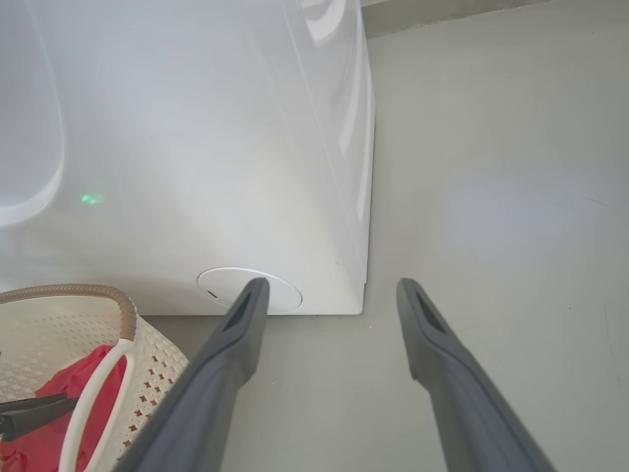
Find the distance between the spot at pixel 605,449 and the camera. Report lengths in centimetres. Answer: ~22.0 cm
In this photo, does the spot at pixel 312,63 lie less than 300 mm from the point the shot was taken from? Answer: yep
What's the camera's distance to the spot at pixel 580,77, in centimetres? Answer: ~45.9 cm
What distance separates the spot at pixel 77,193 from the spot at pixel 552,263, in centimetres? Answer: ~41.5 cm
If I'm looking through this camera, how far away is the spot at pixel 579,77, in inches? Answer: ~18.1 in
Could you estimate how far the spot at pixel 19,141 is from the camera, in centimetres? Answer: ~20.2 cm
